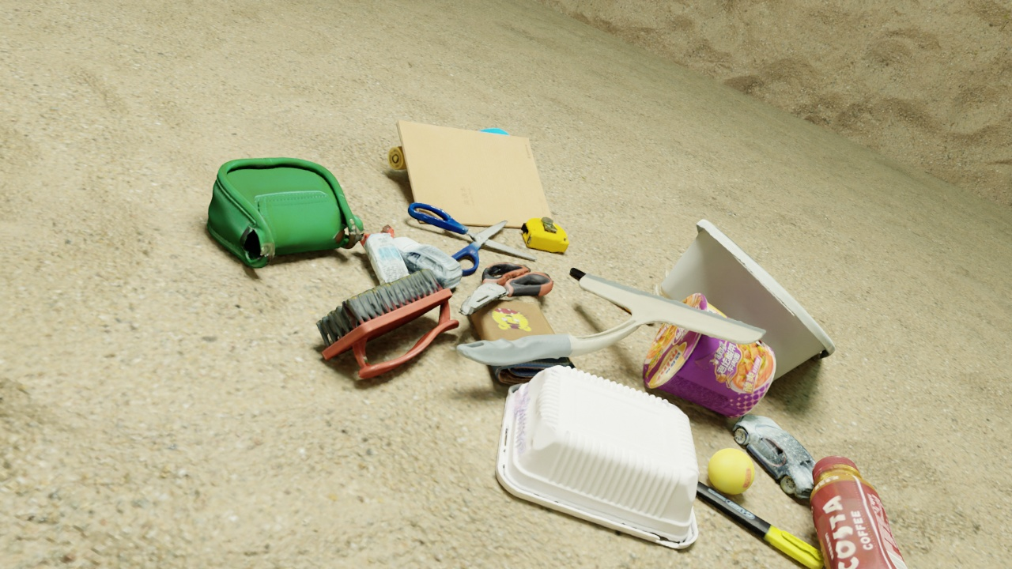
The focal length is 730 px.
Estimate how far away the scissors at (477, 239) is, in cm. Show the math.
Opposite edges: (408, 208), (535, 260)
Physical size across the view ≈ 16.6 cm
Size in the image = √((535 - 408)² + (260 - 208)²) = 137 px
Depth = focal length × physical size / size in the image = 730 × 16.6 / 137 = 88.5 cm
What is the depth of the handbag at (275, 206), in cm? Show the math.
Opposite edges: (207, 221), (362, 221)
Physical size across the view ≈ 15.6 cm
Size in the image = 362 - 207 = 155 px
Depth = focal length × physical size / size in the image = 730 × 15.6 / 155 = 73.5 cm
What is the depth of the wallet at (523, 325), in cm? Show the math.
Opposite edges: (493, 301), (527, 381)
Physical size across the view ≈ 8.7 cm
Size in the image = √((527 - 493)² + (381 - 301)²) = 87 px
Depth = focal length × physical size / size in the image = 730 × 8.7 / 87 = 73.0 cm
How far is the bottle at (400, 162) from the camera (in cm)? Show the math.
Opposite edges: (388, 160), (509, 135)
Physical size across the view ≈ 17.4 cm
Size in the image = √((509 - 388)² + (160 - 135)²) = 124 px
Depth = focal length × physical size / size in the image = 730 × 17.4 / 124 = 102.4 cm
